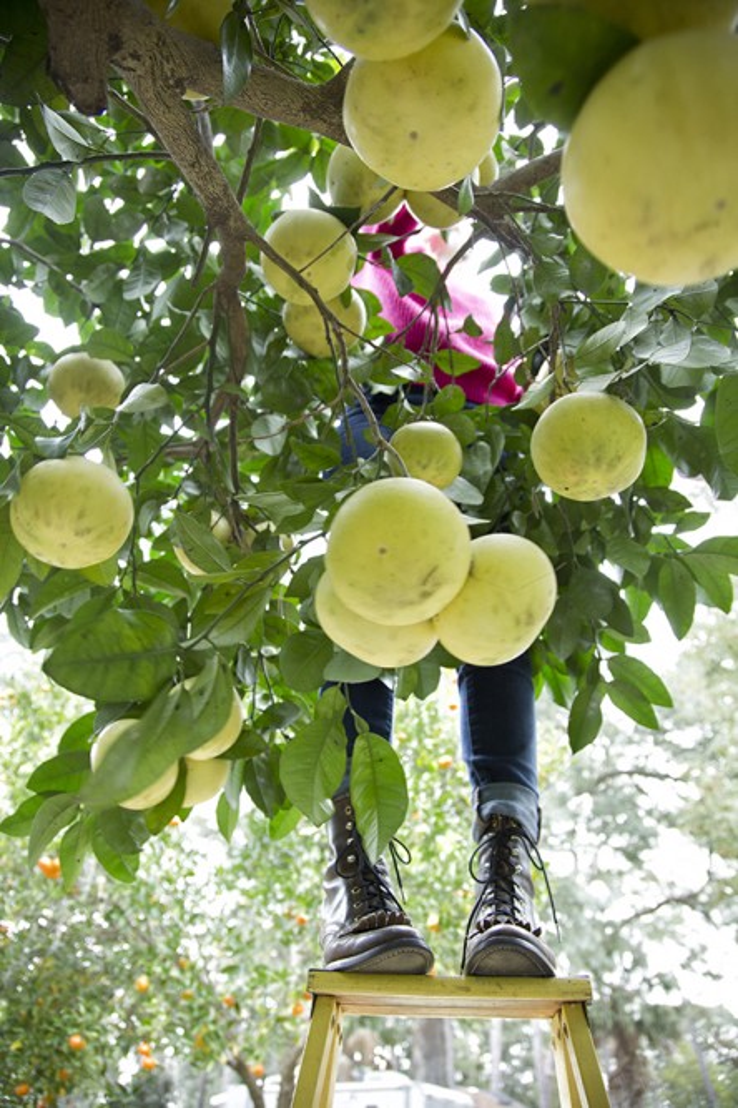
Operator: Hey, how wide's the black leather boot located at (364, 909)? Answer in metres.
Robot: 0.115 metres
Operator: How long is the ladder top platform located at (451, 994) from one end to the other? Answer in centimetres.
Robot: 38.6 centimetres
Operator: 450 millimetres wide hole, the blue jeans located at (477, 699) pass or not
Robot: Yes
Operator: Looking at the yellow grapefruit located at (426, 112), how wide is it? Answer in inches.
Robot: 5.2 inches
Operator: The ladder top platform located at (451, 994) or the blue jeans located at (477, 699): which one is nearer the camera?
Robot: The ladder top platform
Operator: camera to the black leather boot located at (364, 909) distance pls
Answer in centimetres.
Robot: 213.8 centimetres
